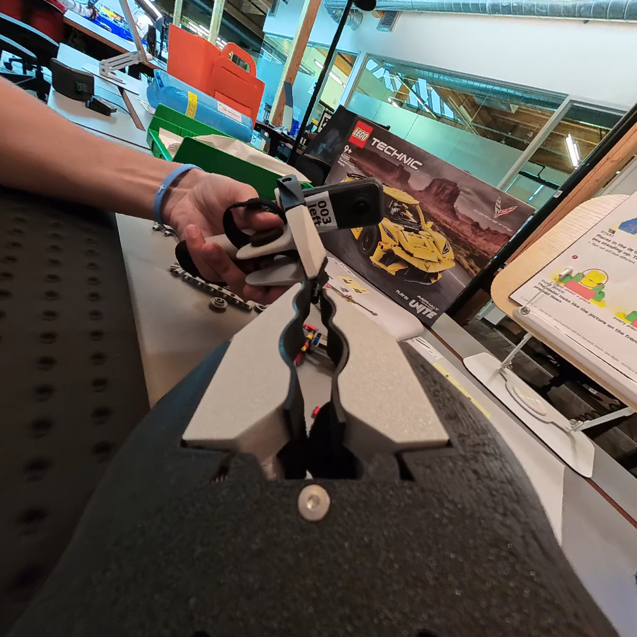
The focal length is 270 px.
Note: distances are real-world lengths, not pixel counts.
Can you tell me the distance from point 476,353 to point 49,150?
71.0 cm

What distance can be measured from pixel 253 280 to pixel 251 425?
0.151 m

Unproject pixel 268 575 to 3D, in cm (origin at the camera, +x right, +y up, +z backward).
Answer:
(-0.8, -4.0, -4.1)

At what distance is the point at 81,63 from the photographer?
3.232ft

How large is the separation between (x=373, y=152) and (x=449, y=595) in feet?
2.095

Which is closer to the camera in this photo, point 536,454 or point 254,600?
point 254,600

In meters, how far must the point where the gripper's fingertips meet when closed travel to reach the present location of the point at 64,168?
0.289

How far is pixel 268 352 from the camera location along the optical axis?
3.56 inches

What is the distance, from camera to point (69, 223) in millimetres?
263

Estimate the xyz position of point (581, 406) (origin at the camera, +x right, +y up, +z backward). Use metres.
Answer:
(2.490, -0.834, -2.531)

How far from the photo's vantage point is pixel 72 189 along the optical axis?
264mm

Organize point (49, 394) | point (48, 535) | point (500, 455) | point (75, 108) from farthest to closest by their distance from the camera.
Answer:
point (75, 108)
point (49, 394)
point (48, 535)
point (500, 455)

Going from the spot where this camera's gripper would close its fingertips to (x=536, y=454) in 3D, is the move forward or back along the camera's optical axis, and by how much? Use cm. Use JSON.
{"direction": "forward", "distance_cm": 20.9}

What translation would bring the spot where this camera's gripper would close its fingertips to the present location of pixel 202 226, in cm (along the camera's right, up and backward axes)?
(-10.3, 6.7, -8.8)

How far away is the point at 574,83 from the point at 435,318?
415.1 centimetres

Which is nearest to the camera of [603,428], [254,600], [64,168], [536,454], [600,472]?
[254,600]

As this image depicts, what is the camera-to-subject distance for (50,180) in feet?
0.840

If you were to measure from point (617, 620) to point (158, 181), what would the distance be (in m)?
0.572

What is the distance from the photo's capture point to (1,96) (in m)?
0.232

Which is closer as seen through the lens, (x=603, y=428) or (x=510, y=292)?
(x=510, y=292)

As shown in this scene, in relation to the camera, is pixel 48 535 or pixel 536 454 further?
pixel 536 454

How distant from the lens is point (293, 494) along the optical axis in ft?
0.166

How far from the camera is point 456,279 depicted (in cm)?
51.1

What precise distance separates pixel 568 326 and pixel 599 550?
0.863 feet

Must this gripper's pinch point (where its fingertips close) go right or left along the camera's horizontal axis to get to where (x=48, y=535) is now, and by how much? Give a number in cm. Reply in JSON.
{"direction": "left", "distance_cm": 11.0}

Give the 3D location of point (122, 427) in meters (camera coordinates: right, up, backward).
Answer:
(-0.112, -0.062, -0.153)

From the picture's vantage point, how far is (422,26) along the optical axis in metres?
3.967
